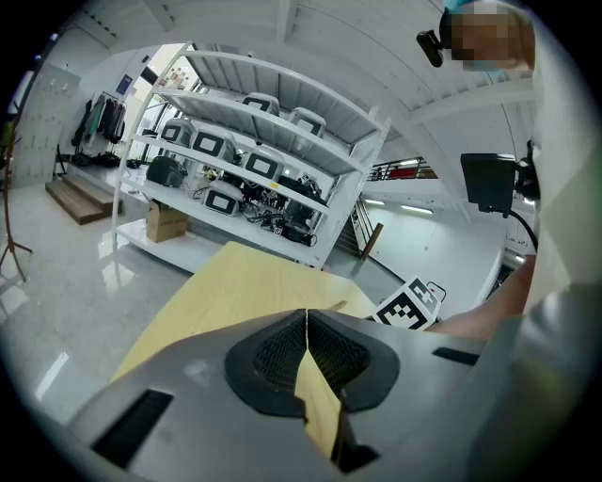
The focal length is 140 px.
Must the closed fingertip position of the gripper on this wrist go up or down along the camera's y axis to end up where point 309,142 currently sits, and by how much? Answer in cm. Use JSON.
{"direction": "up", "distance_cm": 81.7}

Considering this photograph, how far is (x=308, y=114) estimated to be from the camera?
0.87 meters

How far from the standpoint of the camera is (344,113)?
937mm

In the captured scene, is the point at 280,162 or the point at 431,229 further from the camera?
the point at 431,229

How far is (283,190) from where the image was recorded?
93.1cm

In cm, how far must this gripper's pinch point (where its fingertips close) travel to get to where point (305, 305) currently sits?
27.0

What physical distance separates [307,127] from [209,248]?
1441mm

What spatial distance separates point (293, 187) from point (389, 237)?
5.26m

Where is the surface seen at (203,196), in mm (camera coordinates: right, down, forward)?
(-800, -364, 984)

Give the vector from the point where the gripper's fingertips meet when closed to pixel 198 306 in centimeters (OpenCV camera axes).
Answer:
(-19.3, 6.3, 9.8)

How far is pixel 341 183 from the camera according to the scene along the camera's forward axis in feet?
4.60

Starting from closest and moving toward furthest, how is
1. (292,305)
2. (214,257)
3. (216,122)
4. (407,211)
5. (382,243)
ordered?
1. (292,305)
2. (214,257)
3. (216,122)
4. (407,211)
5. (382,243)

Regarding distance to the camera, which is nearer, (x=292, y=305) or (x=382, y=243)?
(x=292, y=305)

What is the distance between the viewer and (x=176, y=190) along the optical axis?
103.0 centimetres

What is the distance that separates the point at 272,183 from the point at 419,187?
4.27 m

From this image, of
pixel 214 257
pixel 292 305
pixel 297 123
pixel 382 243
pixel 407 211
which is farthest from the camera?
pixel 382 243

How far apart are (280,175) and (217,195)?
0.55m

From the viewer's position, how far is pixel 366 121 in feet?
3.00

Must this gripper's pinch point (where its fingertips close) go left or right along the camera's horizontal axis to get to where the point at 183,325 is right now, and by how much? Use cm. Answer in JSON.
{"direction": "left", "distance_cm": 19.0}

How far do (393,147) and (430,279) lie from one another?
4.92m

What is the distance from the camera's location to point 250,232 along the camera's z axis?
3.383ft

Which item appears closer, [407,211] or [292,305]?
[292,305]

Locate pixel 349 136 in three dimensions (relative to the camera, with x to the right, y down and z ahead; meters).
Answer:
(0.493, -1.111, 1.276)

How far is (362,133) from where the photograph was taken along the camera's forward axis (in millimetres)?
1104

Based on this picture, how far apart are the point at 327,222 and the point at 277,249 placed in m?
0.64

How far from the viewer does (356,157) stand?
1327 mm

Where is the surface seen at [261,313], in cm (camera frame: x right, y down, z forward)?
(-8.4, 14.8, 26.6)
